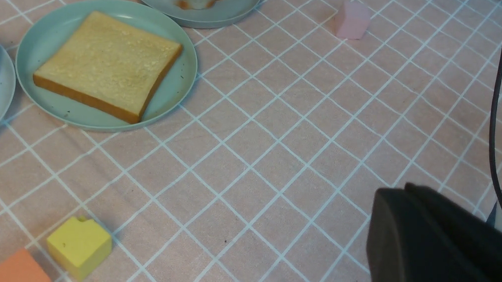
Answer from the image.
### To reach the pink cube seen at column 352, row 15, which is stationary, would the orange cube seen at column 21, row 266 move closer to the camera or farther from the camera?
farther

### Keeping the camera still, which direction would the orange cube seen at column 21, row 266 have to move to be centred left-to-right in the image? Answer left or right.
right

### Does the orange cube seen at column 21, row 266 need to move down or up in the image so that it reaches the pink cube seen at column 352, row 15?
up

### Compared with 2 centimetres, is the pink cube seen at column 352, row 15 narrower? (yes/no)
no

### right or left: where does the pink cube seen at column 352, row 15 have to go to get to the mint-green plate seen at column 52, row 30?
left

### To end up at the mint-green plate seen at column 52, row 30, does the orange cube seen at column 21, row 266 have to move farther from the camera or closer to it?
farther

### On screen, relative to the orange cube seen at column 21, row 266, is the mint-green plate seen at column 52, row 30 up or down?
up

